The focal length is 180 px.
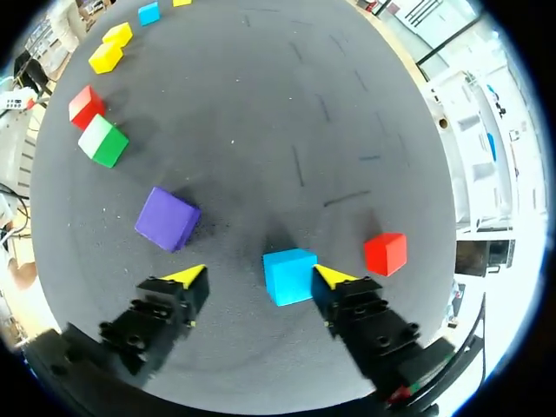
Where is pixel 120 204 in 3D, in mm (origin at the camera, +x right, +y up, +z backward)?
(-118, -2, -114)

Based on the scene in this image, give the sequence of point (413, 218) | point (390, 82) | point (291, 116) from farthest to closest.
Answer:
point (390, 82)
point (413, 218)
point (291, 116)

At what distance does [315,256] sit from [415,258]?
0.566ft

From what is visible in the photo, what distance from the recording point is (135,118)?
0.397 ft

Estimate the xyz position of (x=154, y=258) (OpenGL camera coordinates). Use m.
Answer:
(-0.085, -0.043, -0.117)

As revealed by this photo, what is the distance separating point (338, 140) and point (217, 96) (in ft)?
0.379

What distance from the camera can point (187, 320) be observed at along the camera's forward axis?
0.226 ft

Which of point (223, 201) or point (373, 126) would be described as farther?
point (373, 126)

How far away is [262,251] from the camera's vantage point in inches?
5.24

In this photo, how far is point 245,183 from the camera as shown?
0.443 feet

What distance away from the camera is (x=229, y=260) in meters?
0.128

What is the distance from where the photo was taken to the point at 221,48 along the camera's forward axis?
0.468ft

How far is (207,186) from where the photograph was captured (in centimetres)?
12.9

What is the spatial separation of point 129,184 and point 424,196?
12.85 inches

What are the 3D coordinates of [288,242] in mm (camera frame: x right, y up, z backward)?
(17, -31, -137)

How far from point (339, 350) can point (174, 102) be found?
0.295m

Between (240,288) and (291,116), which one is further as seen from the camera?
(291,116)

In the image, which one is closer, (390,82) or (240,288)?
(240,288)

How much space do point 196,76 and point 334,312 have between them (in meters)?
0.204

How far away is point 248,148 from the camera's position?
0.138 m

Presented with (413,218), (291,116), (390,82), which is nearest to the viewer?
(291,116)

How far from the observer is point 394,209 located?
16.2 cm

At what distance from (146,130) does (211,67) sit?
0.088 m
